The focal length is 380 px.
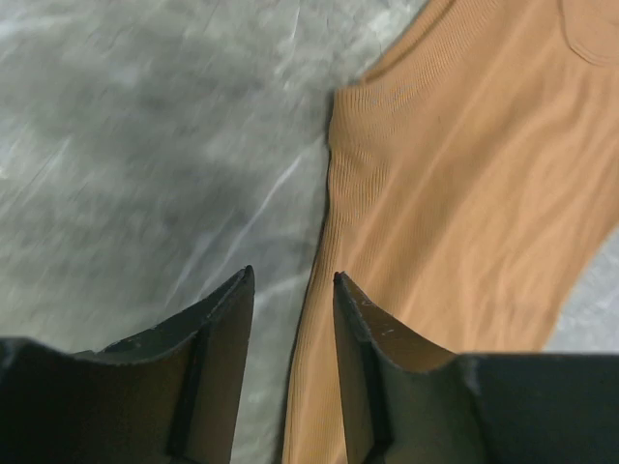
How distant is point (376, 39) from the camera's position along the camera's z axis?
157 millimetres

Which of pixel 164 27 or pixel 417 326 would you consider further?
pixel 417 326

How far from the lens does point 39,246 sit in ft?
0.406

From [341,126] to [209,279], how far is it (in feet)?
0.288

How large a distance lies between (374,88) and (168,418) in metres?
0.150

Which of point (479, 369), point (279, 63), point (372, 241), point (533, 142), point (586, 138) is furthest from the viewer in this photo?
point (586, 138)

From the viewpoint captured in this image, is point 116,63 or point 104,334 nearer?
point 116,63

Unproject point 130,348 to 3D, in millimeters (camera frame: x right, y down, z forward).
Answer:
(-34, 22, 71)

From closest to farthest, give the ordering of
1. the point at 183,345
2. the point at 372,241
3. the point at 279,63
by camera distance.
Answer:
the point at 183,345
the point at 279,63
the point at 372,241

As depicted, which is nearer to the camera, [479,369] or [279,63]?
[479,369]

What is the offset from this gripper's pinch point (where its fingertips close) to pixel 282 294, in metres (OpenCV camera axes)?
(-0.007, 0.012, 0.039)

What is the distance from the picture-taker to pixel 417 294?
0.246 meters

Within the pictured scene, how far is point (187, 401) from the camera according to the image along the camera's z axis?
7.0cm

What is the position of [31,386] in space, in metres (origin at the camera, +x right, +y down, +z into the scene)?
(-0.026, 0.014, 0.036)

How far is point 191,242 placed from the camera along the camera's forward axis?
0.151 metres

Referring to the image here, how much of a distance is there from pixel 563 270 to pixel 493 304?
4.07 inches

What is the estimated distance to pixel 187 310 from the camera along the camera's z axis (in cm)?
9.9

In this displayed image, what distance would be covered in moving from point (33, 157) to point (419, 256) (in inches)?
7.70

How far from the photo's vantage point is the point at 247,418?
21.2 centimetres

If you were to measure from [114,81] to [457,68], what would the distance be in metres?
0.156

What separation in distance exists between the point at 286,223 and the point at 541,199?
0.712ft

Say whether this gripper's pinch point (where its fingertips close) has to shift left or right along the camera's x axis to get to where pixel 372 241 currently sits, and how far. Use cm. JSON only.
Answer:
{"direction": "right", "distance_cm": 4.1}

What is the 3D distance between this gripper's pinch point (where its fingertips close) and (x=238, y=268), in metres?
0.031

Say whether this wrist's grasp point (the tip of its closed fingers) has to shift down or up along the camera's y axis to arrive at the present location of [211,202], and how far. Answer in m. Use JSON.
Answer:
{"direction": "up", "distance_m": 0.030}

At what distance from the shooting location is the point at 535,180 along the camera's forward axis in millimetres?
268

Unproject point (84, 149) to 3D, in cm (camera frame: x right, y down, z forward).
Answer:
(-7.1, -2.7, 11.9)

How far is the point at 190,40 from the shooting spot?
0.122 meters
